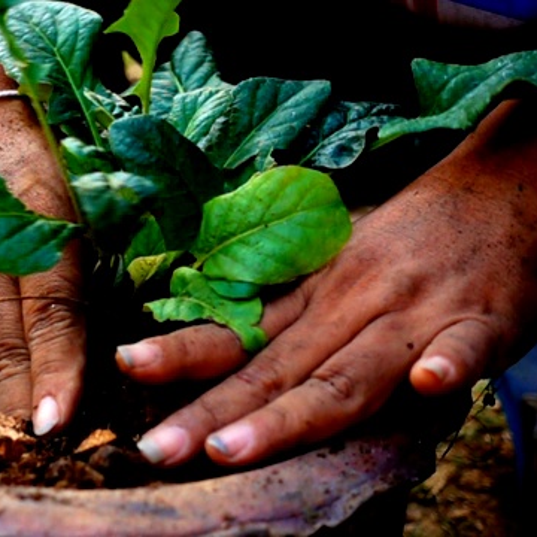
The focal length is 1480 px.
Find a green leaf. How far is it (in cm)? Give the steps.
Position in the image: (273, 227)
Endpoints: (194, 254), (342, 203)
Size in the image = sqrt((342 - 194)^2 + (254 - 203)^2) = 157 px
Real size ≈ 6.4 cm
Distance from the camera = focal length * real size / size in the image = 1480 * 6.4 / 157 = 60.3 cm
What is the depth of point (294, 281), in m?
0.61
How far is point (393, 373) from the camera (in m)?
0.58
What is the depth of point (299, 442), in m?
0.57
